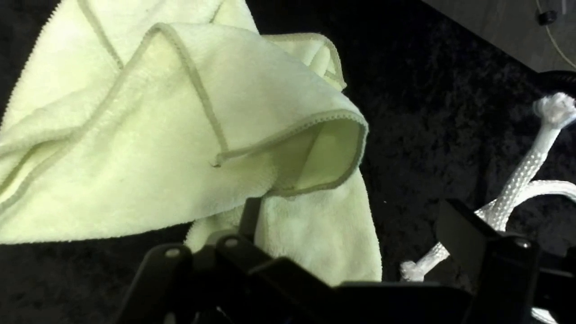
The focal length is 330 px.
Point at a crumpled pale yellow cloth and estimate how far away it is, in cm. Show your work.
Location: (148, 180)
Edges: (7, 107), (364, 152)
Apparent span = √((364 − 7)² + (152 − 107)²) = 360 px
True span ≈ 20.1 cm
Depth = focal length × true span / apparent span = 330 × 20.1 / 360 = 18.4 cm
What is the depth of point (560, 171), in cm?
34.4
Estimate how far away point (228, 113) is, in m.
0.198
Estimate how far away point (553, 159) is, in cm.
34.2
